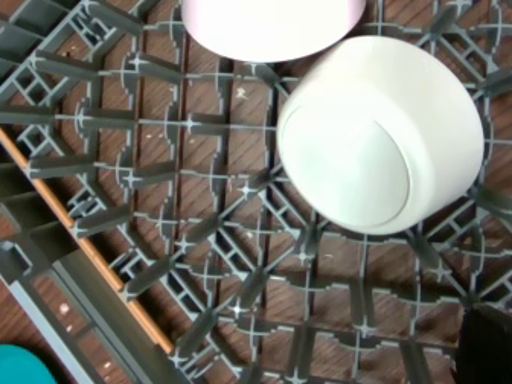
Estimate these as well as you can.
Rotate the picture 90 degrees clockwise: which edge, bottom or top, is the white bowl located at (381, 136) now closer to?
Bottom

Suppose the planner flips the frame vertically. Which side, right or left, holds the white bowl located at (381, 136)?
Right

